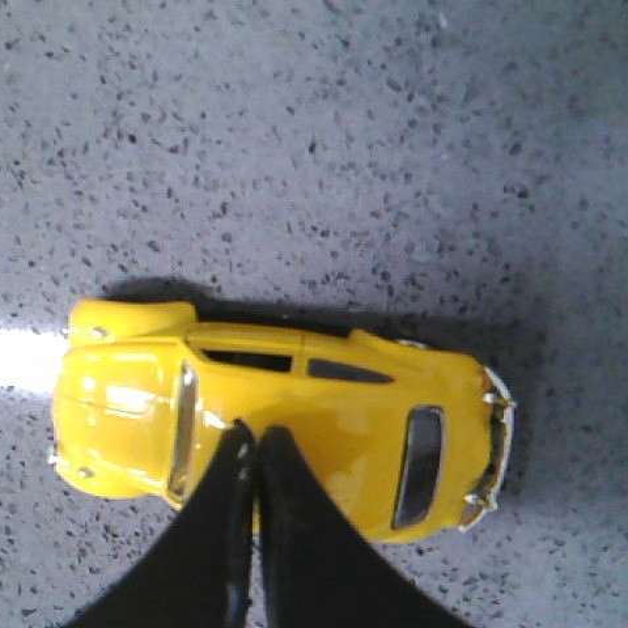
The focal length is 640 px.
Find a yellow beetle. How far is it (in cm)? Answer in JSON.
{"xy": [399, 424], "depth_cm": 13.2}
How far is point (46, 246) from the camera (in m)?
0.170
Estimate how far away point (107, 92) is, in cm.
16.5
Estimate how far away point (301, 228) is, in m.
0.163
